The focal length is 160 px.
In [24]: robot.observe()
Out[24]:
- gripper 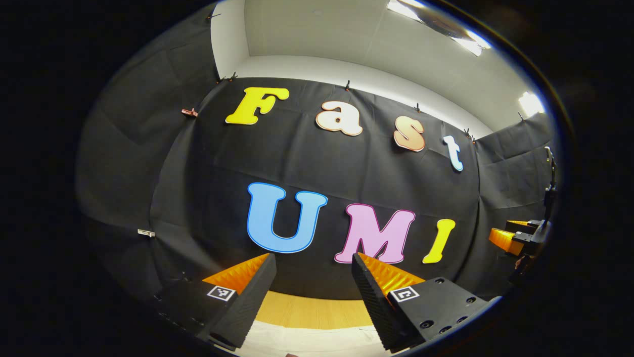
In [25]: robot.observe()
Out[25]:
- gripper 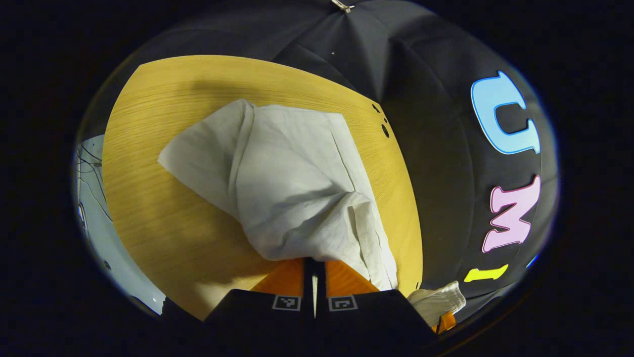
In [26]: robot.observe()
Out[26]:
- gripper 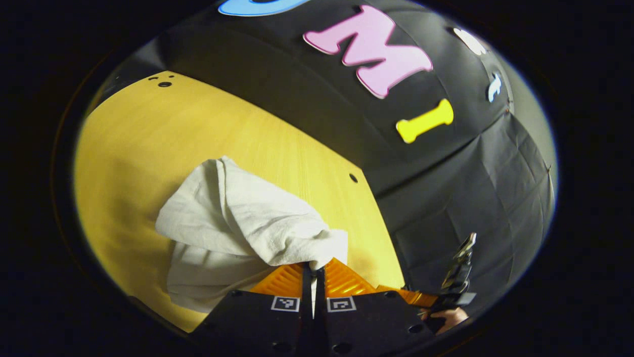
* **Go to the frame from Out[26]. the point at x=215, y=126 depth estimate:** 340 millimetres
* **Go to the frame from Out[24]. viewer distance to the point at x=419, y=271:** 667 millimetres
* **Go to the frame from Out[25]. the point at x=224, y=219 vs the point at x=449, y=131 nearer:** the point at x=224, y=219
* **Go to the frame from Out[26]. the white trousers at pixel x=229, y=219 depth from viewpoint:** 134 millimetres
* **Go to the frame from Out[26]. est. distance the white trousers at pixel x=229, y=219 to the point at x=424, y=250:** 918 millimetres
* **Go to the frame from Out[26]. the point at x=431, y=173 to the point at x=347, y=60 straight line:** 738 millimetres
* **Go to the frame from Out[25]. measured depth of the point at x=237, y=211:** 109 millimetres
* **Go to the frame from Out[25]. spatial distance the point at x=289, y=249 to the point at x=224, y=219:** 55 millimetres
